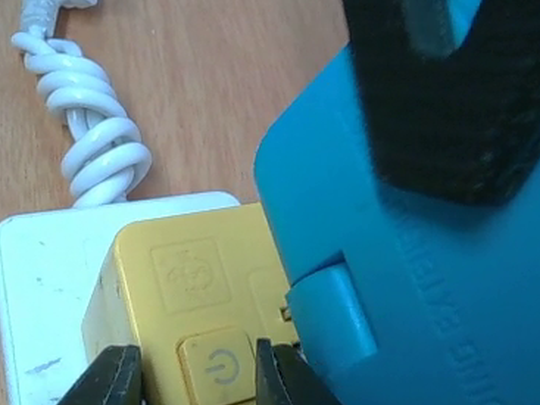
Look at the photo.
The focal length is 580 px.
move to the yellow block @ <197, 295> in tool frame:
0 centimeters right; 1 centimeter up; 1 centimeter forward
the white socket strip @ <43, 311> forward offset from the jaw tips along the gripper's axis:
5 centimeters
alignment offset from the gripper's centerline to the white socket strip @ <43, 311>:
4 centimeters left, 3 centimeters down
